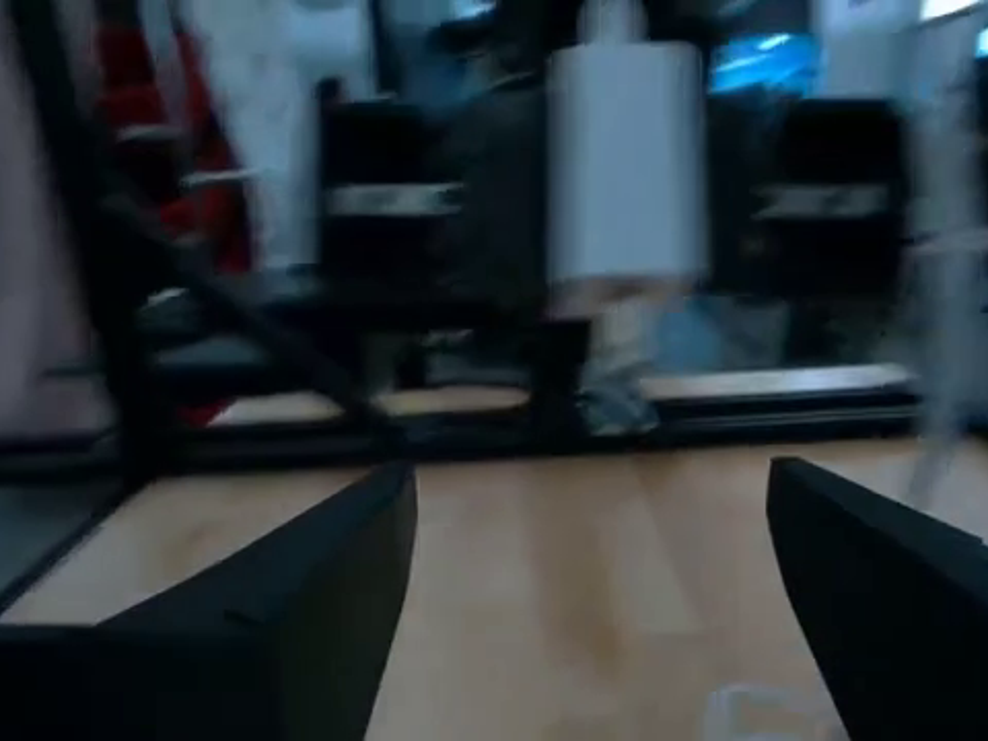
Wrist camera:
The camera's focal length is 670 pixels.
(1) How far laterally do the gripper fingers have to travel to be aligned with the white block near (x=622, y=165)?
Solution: 1.0 centimetres right.
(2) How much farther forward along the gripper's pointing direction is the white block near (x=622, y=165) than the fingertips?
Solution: 5.3 centimetres.
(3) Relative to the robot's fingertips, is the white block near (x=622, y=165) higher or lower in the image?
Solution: Higher.
